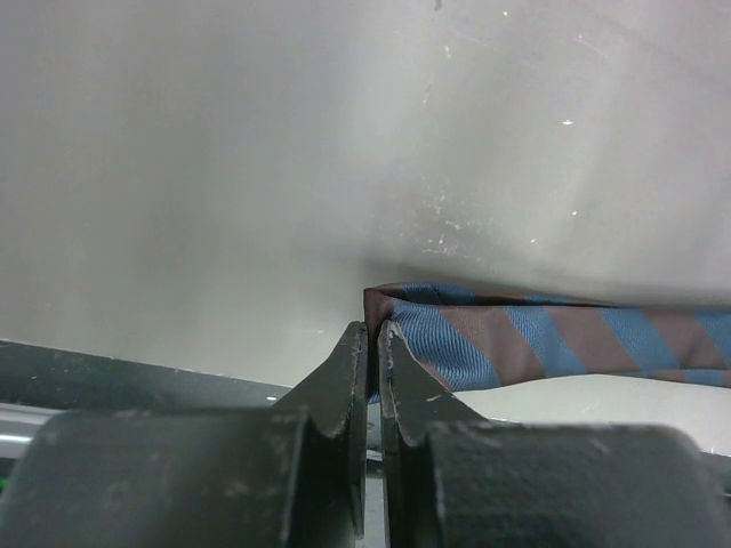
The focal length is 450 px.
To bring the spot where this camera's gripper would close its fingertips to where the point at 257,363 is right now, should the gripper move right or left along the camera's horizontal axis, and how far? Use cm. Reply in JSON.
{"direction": "left", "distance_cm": 4.8}

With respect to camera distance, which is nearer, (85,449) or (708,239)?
(85,449)

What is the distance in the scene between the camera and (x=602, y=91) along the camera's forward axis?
18.8 cm

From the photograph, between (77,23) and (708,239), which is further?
(708,239)

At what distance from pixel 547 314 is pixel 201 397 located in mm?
155

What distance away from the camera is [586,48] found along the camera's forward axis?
18.0 centimetres

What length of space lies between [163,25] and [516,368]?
19.0cm

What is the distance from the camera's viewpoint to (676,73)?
0.635ft

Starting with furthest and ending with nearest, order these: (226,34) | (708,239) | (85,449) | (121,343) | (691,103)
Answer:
(708,239) > (691,103) > (121,343) > (226,34) > (85,449)

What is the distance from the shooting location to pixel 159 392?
0.18 m

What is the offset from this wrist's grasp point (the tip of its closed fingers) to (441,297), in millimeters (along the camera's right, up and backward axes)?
(29, 10, -42)

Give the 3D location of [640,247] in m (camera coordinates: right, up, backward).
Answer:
(0.131, 0.014, -0.216)

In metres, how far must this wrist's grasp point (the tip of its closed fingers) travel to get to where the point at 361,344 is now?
0.03

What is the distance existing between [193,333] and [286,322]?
3.6 centimetres

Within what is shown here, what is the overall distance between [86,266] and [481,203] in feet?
0.51

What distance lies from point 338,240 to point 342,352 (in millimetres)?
73

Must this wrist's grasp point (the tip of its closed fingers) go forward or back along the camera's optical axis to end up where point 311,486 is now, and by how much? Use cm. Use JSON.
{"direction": "back", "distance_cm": 10.7}

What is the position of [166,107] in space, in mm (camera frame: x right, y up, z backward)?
(-70, 57, -151)

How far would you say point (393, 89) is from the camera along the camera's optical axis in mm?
167

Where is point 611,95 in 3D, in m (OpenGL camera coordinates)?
(0.103, 0.077, -0.189)

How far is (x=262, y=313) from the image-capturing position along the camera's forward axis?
18.0 cm

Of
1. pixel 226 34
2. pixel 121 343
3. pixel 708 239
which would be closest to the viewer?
pixel 226 34

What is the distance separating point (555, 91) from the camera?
0.18 metres

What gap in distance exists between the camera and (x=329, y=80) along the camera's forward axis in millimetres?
161

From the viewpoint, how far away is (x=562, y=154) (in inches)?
7.54

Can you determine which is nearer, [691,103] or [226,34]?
[226,34]

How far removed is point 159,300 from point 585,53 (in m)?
0.20
